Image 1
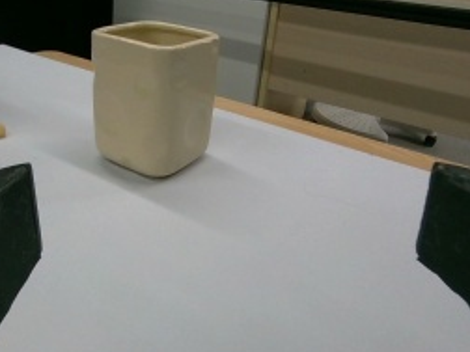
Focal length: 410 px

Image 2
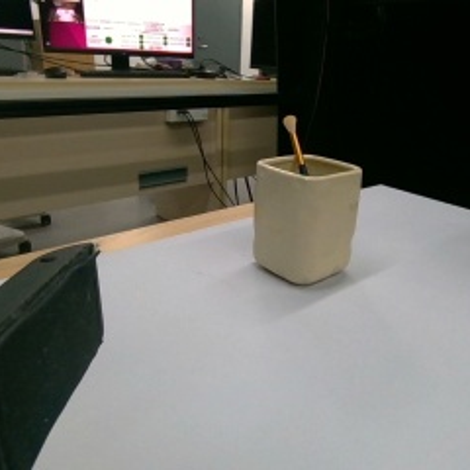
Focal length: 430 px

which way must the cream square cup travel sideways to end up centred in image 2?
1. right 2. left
2
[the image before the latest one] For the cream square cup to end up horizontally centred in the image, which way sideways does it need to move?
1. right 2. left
1
